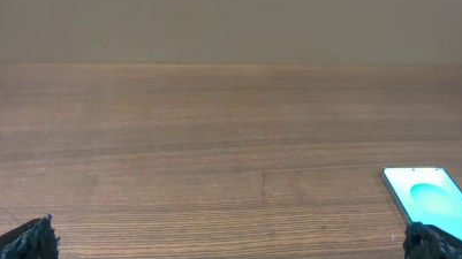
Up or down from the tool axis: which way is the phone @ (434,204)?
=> Move the gripper down.
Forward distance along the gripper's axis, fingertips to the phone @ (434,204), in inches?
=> That'd be 8.1 in.
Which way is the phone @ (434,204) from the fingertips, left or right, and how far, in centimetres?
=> 18.6 cm right, roughly.
